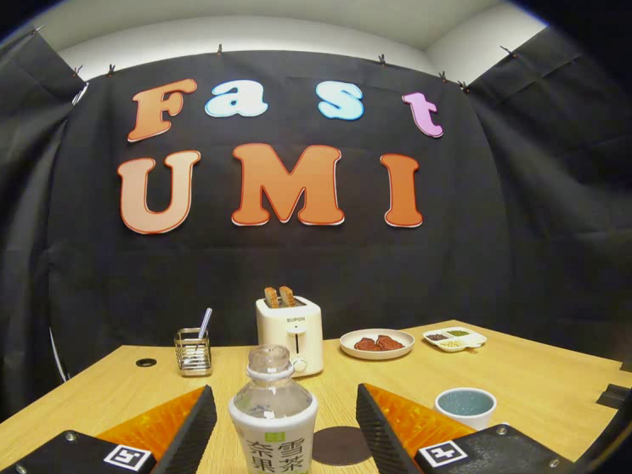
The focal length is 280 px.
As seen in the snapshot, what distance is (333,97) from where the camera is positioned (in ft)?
3.125

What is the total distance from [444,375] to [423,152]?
903 mm

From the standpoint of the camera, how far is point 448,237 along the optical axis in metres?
0.971

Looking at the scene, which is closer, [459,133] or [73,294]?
[73,294]

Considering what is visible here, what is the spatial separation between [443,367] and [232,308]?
595mm

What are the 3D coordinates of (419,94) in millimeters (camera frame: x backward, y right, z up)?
(-1083, 498, 781)

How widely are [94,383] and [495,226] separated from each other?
1.481 m

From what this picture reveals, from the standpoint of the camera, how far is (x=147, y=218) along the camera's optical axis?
743 mm

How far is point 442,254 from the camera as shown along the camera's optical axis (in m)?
0.954

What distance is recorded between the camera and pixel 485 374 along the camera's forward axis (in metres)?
0.428

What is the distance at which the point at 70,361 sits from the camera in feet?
1.880

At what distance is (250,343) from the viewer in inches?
29.47

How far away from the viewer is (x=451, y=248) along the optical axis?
969 millimetres

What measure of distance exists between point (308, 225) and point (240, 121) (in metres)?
0.470

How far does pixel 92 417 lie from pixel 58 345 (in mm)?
613

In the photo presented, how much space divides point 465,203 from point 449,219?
0.132 meters

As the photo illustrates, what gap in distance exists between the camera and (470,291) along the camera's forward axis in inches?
38.11

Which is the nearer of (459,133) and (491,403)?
(491,403)

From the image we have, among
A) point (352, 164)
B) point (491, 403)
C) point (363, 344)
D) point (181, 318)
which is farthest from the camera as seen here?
point (352, 164)

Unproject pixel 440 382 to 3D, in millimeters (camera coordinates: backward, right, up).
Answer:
(-424, 250, -304)

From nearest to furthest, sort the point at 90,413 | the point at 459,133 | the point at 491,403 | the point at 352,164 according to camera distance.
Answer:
the point at 491,403 → the point at 90,413 → the point at 352,164 → the point at 459,133

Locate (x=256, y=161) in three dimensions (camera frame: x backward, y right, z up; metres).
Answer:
(-0.827, -0.176, 0.273)

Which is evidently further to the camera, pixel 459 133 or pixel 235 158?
pixel 459 133
